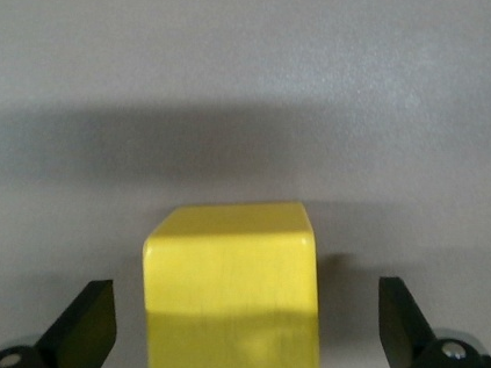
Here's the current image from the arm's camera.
The sideways correction needed to align the end effector with the yellow block is 0.1 inches to the left.
